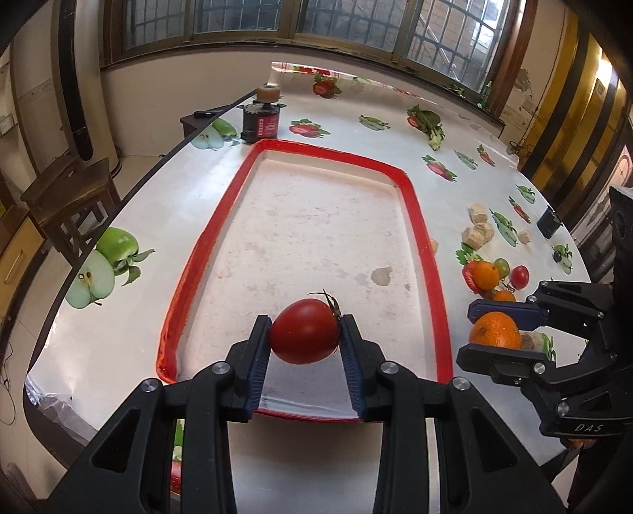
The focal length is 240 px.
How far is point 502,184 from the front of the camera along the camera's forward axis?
0.471 metres

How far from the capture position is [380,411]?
6.7cm

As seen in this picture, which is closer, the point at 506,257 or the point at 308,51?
the point at 506,257

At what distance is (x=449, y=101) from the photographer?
99.3 cm

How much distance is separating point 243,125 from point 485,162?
68.2cm

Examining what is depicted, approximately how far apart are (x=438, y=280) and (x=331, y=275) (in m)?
0.099

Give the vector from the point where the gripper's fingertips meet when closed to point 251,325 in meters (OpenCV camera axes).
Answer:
(-0.039, 0.015, 0.046)

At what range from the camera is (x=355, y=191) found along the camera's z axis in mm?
297

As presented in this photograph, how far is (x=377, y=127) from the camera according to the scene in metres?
0.482

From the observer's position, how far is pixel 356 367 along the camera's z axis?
8.4 cm

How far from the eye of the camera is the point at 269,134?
0.339 metres

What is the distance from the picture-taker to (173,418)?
0.066m

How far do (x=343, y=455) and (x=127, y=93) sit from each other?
6.822ft

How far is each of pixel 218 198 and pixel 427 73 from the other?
1.460 m

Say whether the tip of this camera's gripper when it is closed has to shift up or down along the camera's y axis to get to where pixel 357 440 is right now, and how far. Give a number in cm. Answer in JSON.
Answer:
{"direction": "down", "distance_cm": 9.3}

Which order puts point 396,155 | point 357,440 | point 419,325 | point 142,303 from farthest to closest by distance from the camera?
point 396,155, point 419,325, point 142,303, point 357,440

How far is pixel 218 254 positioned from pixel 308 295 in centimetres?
8.9

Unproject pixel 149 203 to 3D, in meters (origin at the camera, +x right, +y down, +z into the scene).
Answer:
(-0.166, -0.060, 0.219)

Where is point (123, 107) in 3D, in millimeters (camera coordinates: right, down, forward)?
(-1350, -1133, 1169)

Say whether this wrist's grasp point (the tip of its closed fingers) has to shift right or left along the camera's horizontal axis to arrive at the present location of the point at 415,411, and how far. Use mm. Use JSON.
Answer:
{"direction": "right", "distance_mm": 34}

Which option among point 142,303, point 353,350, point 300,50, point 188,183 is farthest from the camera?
point 300,50

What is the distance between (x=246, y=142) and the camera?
34.5 centimetres

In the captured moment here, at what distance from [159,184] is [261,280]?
6.73 inches

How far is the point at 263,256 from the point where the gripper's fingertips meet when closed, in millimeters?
101

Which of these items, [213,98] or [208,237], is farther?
[213,98]

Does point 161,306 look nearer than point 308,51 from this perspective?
Yes

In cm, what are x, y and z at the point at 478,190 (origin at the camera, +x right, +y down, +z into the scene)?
(36.6, -14.4, 39.9)
